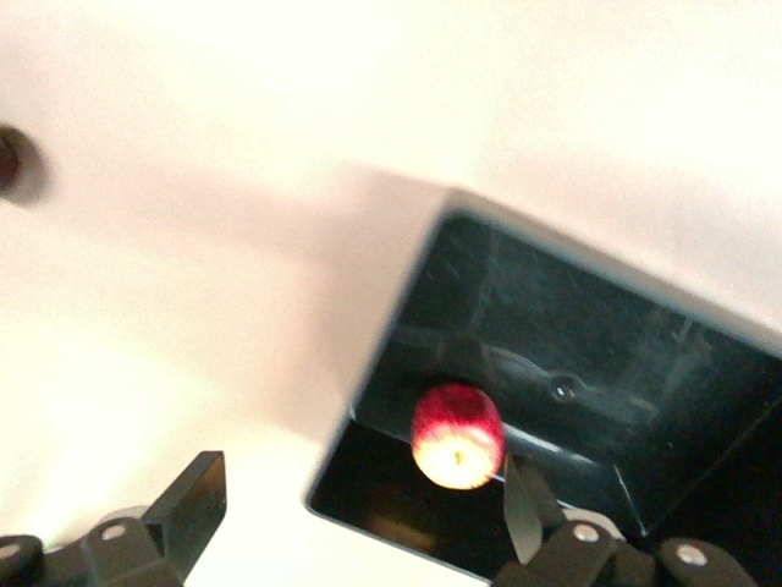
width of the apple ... 68 millimetres
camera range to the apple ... 337 millimetres
